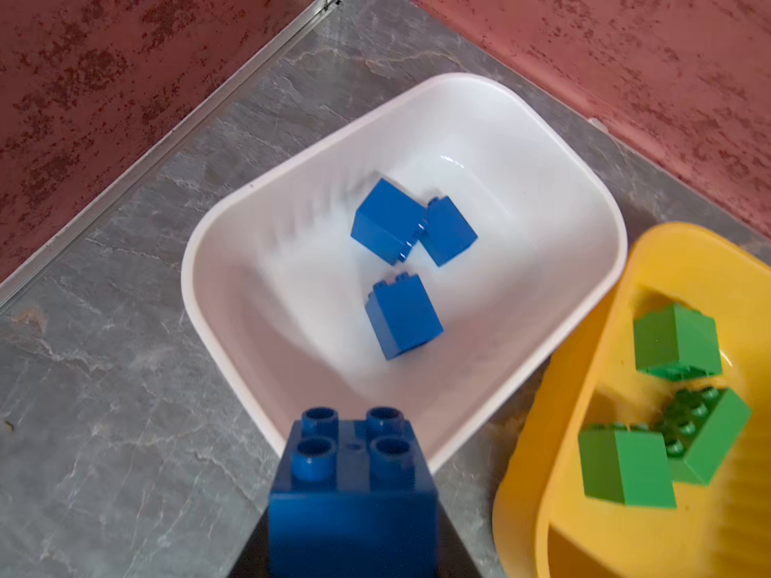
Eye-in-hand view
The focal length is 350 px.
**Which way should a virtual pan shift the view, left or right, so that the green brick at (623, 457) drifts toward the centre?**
right

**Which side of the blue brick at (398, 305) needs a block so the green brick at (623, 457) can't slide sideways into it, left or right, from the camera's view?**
right

